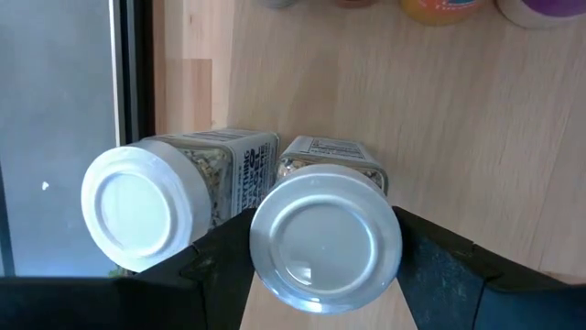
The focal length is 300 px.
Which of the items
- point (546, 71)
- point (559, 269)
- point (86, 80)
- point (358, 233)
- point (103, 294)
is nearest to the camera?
point (103, 294)

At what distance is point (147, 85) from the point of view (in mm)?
251

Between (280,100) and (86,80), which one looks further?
(86,80)

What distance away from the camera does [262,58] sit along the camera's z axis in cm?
18.7

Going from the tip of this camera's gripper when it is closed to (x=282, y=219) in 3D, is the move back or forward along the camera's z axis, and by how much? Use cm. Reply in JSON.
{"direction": "back", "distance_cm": 2.7}

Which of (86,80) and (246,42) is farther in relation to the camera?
(86,80)

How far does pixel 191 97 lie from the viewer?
0.820ft

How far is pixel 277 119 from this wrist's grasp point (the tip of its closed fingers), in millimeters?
99

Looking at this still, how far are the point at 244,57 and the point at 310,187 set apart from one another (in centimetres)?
13.7

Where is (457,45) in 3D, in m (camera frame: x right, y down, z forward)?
(0.090, -0.068, 0.164)

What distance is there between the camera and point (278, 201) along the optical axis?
8.3 centimetres

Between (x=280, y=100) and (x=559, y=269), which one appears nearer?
(x=280, y=100)

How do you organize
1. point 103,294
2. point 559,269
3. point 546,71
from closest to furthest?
point 103,294 < point 546,71 < point 559,269

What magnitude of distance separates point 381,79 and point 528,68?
77mm

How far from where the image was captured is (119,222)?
0.10 meters

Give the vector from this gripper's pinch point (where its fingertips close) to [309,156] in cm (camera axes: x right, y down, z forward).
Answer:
(-0.5, -2.3, 0.9)

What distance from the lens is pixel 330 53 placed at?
17.8 cm

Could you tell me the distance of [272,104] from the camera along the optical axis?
0.626 feet

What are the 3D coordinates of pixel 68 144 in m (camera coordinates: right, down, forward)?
(-0.226, -0.023, 0.292)

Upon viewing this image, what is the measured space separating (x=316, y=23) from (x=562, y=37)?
0.13 meters

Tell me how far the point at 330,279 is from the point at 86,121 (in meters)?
0.30

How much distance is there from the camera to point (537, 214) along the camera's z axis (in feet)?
0.56

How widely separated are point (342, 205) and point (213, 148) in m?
0.06

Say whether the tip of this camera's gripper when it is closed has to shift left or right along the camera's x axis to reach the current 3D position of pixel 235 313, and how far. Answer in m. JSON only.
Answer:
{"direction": "left", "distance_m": 0.025}

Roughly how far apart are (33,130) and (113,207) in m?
0.29

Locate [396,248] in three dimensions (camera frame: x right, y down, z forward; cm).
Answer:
(2.7, 2.2, 8.0)

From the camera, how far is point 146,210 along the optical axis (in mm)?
98
